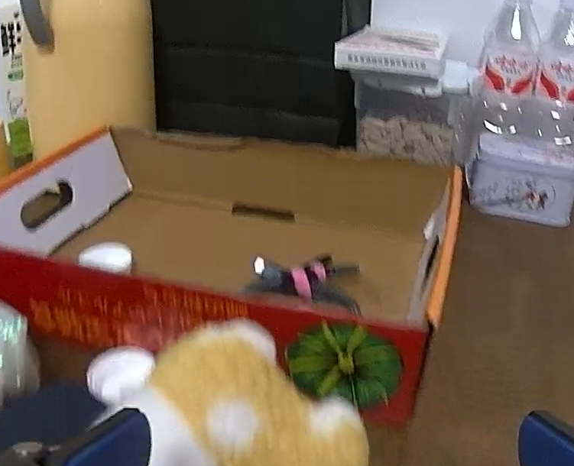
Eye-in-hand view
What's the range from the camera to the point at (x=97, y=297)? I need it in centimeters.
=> 30.2 centimeters
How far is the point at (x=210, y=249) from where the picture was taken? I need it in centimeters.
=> 45.5 centimeters
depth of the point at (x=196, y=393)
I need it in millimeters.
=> 197 millimeters
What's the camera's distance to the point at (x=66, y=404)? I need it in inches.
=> 10.1 inches
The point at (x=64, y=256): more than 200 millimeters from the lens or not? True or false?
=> true
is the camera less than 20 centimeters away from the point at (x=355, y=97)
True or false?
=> false
